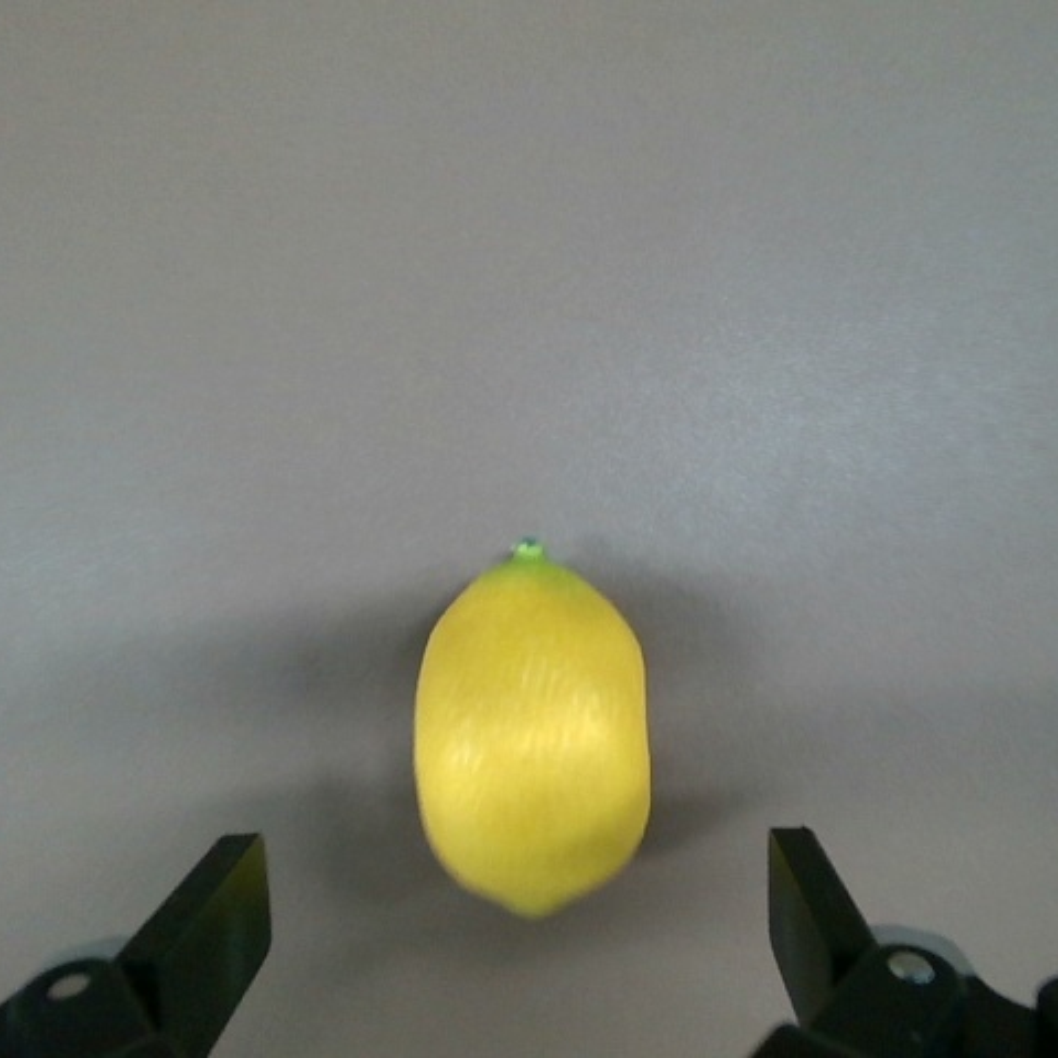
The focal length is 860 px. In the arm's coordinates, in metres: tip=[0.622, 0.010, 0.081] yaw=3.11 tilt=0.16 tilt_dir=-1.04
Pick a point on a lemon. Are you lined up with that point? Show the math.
Lemon: at (530, 728)
Spot straight below the gripper: (540, 793)
Offset right in the image ≈ -0.002 m
Offset up in the image ≈ 0.014 m
Image right, in the arm's axes = (cos(yaw), sin(yaw)) = (cos(3.11), sin(3.11)) = (-1.000, 0.032)
Image up, in the arm's axes = (-sin(yaw), cos(yaw)) = (-0.032, -1.000)
Move = offset right · image right + offset up · image up = -0.002 · (-1.000, 0.032) + 0.014 · (-0.032, -1.000) = (0.002, -0.014) m
New position = tip + move = (0.622, 0.010) + (0.002, -0.014) = (0.624, -0.004) m
Distance to move = √(0.002² + (-0.014)²) = 0.014 m
Lined up (within 0.02 m)? 0.014 < 0.02, so yes
